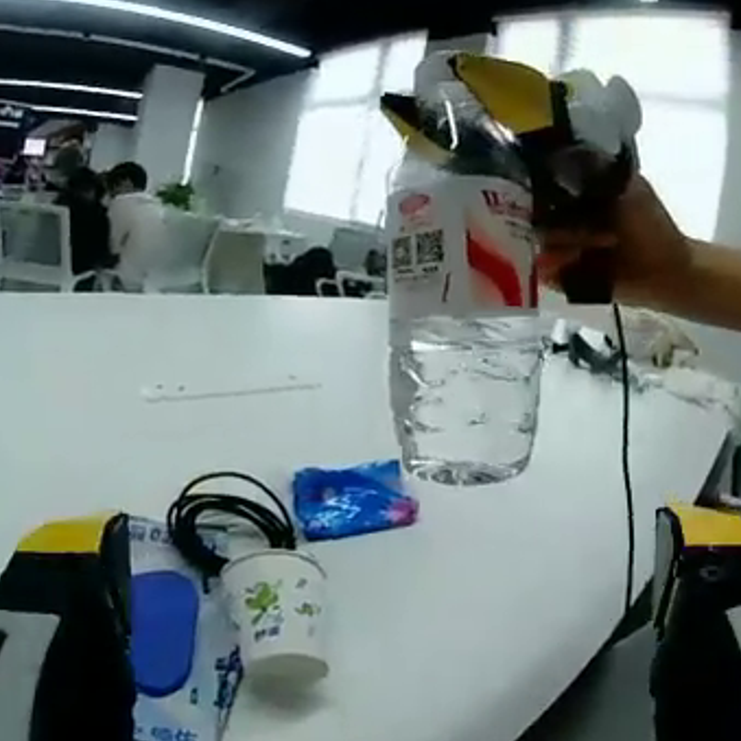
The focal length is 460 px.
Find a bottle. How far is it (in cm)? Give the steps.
Pixel: (460, 267)
Edge pixels: (387, 271), (533, 268)
Span in pixels = sqrt((533 - 387)^2 + (271 - 268)^2) = 146 px
Physical span ≈ 5.3 cm
Distance from the camera = focal length * physical span / span in pixels = 460 * 5.3 / 146 = 16.7 cm
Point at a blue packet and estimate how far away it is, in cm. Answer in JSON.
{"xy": [348, 501], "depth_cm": 43.5}
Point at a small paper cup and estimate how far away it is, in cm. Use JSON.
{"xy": [276, 589], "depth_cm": 25.3}
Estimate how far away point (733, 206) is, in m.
1.851
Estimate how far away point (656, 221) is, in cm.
24.9
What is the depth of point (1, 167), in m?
2.367
